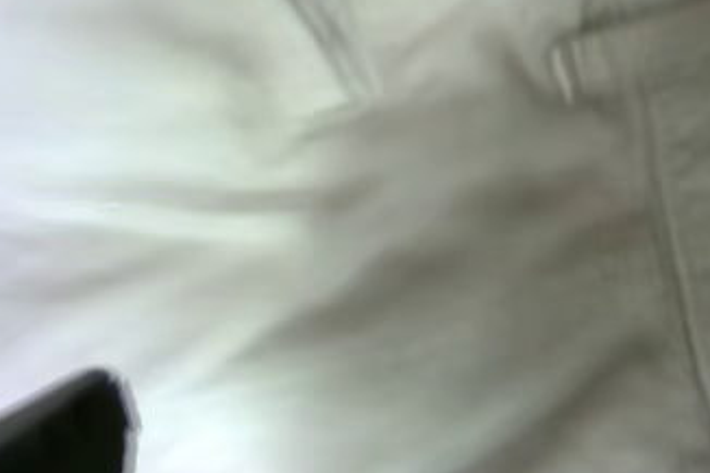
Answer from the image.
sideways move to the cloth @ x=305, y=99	3.3 centimetres to the left
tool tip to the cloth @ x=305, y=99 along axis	8.4 centimetres
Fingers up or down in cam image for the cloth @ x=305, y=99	up
